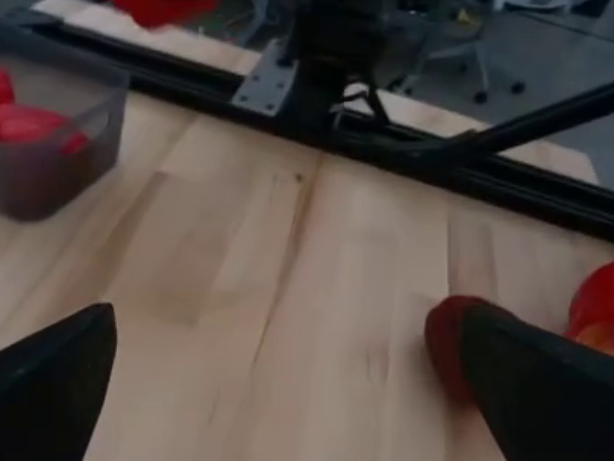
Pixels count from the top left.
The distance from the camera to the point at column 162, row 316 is 33 centimeters.
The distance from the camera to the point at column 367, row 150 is 53 centimeters.
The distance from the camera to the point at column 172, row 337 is 32 centimeters.
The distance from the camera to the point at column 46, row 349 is 8 centimeters.
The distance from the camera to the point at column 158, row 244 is 38 centimeters.
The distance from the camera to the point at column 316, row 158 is 52 centimeters.
